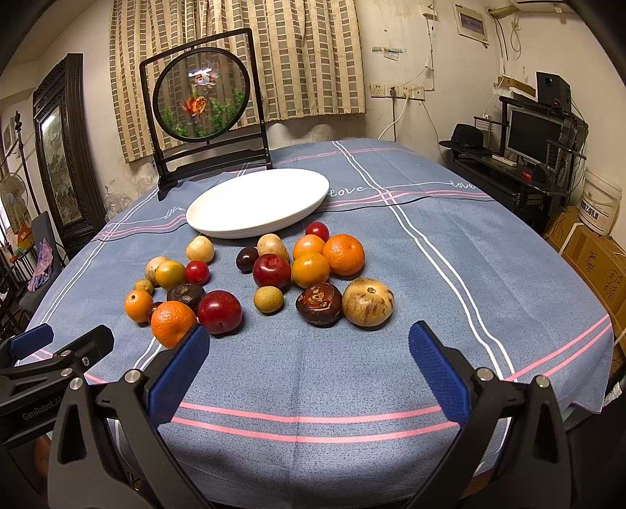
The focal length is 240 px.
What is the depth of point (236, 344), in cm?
19.5
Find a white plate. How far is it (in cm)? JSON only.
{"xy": [264, 202], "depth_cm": 43.4}
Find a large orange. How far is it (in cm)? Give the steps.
Pixel: (344, 253)
Opposite edges: (329, 262), (361, 245)
Size in the image = sqrt((361 - 329)^2 + (262 - 245)^2) = 36 px
True size: about 3.9 cm
Depth = focal length * true size / size in the image = 240 * 3.9 / 36 = 26.0 cm
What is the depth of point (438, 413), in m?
0.116
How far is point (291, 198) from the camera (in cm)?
43.4
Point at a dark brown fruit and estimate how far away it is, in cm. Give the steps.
Pixel: (318, 303)
Opposite edges: (306, 289), (337, 320)
Size in the image = sqrt((337 - 306)^2 + (320 - 289)^2) = 44 px
True size: about 3.9 cm
Depth = focal length * true size / size in the image = 240 * 3.9 / 44 = 21.3 cm
